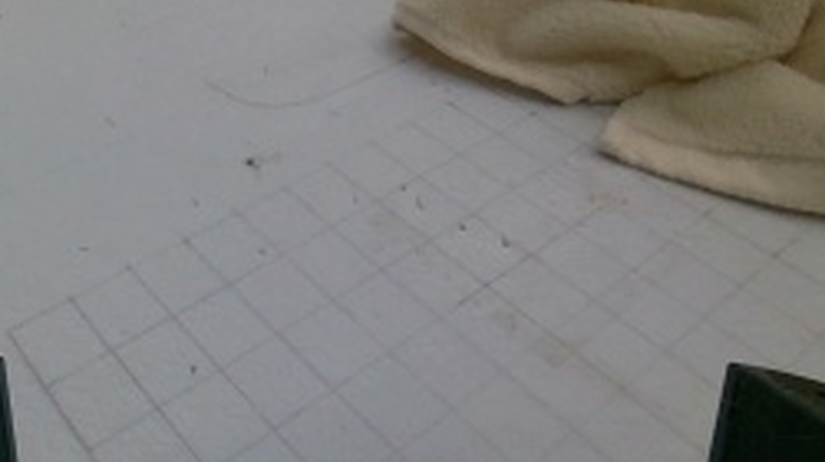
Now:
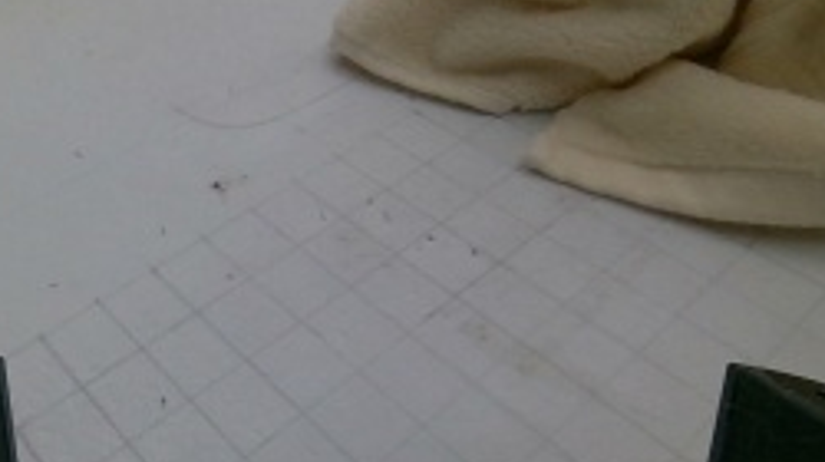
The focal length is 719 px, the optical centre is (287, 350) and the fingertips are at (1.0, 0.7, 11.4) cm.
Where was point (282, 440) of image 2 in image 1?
[311, 414]
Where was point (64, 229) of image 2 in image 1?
[95, 194]
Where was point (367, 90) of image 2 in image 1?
[410, 77]
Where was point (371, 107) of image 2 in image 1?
[407, 95]
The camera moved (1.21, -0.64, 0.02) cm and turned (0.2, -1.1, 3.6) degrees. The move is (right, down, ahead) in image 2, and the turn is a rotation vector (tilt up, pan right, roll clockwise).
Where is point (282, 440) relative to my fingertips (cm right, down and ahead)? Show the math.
In image 1: (311, 414)
Lens distortion: small
Corrected for the turn = (311, 414) rotated by (-0.2, 1.1, -3.6) degrees = (329, 415)
Parallax in x = 329 − 282 = 47 px
Pixels from centre = 329 − 287 = 42 px
Depth = (focal length × move right − pixels from centre × move ahead) / parallax = (719 × 1.21 − 42 × 0.02) / 47 = (869.99 − 0.84) / 47 = 869.15 / 47 = 18.5 cm
Right of the camera = (x − centre x) × depth / focal length = (282 − 287) × 18.5 / 719 = -0.1 cm
Down from the camera = (y − centre y) × depth / focal length = (440 − 350) × 18.5 / 719 = 2.3 cm
Offset = (right, down, depth) − fingertips = (-0.1, 2.3, 18.5) − (1.0, 0.7, 11.4) = (-1.1, 1.6, 7.1) cm
Between the fingers? no
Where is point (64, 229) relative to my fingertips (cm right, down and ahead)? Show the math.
In image 1: (95, 194)
Lens distortion: small
Corrected for the turn = (95, 194) rotated by (-0.2, 1.1, -3.6) degrees = (101, 209)
Parallax in x = 101 − 64 = 37 px
Pixels from centre = 101 − 287 = -186 px
Depth = (focal length × move right − pixels from centre × move ahead) / parallax = (719 × 1.21 − (-186) × 0.02) / 37 = (869.99 − (-3.72)) / 37 = 873.71 / 37 = 23.6 cm
Right of the camera = (x − centre x) × depth / focal length = (64 − 287) × 23.6 / 719 = -7.3 cm
Down from the camera = (y − centre y) × depth / focal length = (229 − 350) × 23.6 / 719 = -4.0 cm
Offset = (right, down, depth) − fingertips = (-7.3, -4.0, 23.6) − (1.0, 0.7, 11.4) = (-8.3, -4.7, 12.2) cm
Between the fingers? no
